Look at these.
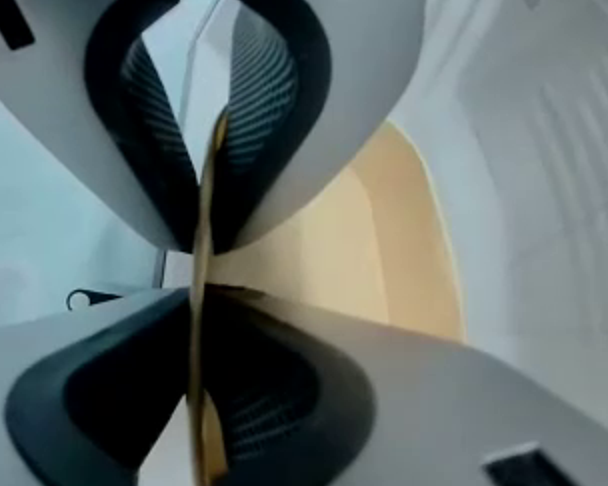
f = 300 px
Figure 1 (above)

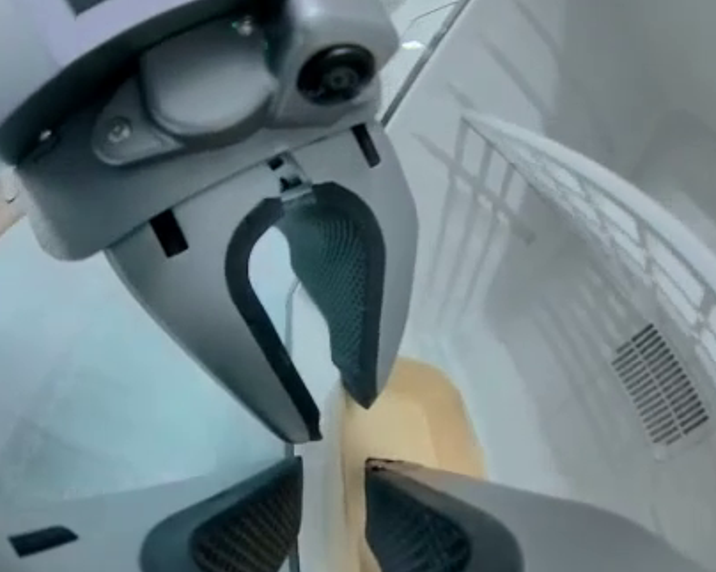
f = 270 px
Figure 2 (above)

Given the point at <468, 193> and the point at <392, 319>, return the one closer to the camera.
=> the point at <392, 319>
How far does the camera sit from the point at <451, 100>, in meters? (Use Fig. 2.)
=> roughly 0.170 meters
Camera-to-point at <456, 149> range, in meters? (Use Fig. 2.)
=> roughly 0.194 meters
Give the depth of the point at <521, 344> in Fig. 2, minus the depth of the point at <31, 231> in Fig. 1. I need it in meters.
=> 0.130 meters
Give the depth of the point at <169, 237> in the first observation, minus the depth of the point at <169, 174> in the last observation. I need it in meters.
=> 0.033 meters
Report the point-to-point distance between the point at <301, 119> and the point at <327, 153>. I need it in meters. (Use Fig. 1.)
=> roughly 0.018 meters
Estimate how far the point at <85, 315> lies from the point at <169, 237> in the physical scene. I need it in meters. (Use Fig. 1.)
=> roughly 0.039 meters
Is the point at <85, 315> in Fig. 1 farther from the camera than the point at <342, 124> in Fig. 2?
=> nope
